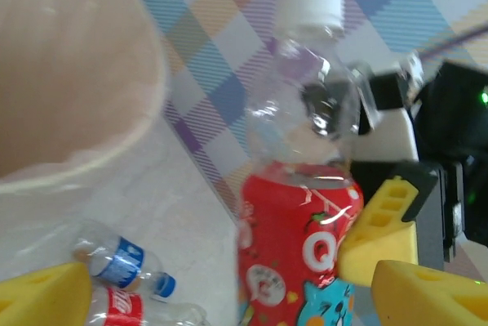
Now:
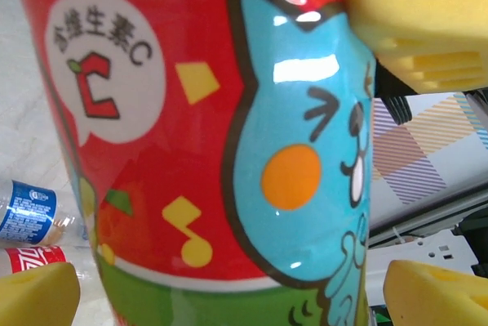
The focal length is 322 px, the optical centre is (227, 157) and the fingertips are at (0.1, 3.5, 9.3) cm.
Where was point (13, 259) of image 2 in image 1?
[109, 296]
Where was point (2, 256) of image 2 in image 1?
[102, 292]
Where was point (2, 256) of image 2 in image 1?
[101, 291]
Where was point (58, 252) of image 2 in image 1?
[137, 298]
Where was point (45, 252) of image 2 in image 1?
[130, 296]
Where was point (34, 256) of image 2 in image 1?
[123, 297]
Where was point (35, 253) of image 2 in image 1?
[124, 295]
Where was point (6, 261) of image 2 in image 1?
[105, 296]
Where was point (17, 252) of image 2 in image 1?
[112, 291]
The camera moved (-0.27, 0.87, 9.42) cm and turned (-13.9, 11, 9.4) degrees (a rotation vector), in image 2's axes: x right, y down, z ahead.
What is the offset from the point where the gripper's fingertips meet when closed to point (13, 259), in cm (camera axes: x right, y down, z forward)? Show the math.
Same point in image 1: (109, 296)
Lens distortion: small
With the camera's turn undone = (109, 296) rotated by (13.9, -11, -9.4) degrees = (65, 240)
Disparity in x = 65 − 13 = 52 px
Pixels from centre = 65 − 227 = -162 px
Depth = (focal length × move right − pixels from centre × move ahead) / disparity = (322 × (-0.27) − (-162) × 9.42) / 52 = (-86.94 − (-1526.04)) / 52 = 1439.1 / 52 = 27.7 cm
Right of the camera ≈ -18.7 cm
Down from the camera ≈ 8.9 cm
From the fingertips = (right, down, depth) − fingertips = (-18.7, 8.9, 27.7) − (0.1, 3.5, 9.3) = (-18.8, 5.4, 18.4) cm
Between the fingers? no
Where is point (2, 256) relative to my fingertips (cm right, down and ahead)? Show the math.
Same point in image 1: (102, 292)
Lens distortion: small
With the camera's turn undone = (102, 292) rotated by (13.9, -11, -9.4) degrees = (57, 238)
Disparity in x = 57 − 2 = 55 px
Pixels from centre = 57 − 227 = -170 px
Depth = (focal length × move right − pixels from centre × move ahead) / disparity = (322 × (-0.27) − (-170) × 9.42) / 55 = (-86.94 − (-1601.4)) / 55 = 1514.46 / 55 = 27.5 cm
Right of the camera ≈ -19.5 cm
Down from the camera ≈ 8.6 cm
From the fingertips = (right, down, depth) − fingertips = (-19.5, 8.6, 27.5) − (0.1, 3.5, 9.3) = (-19.6, 5.1, 18.2) cm
Between the fingers? no
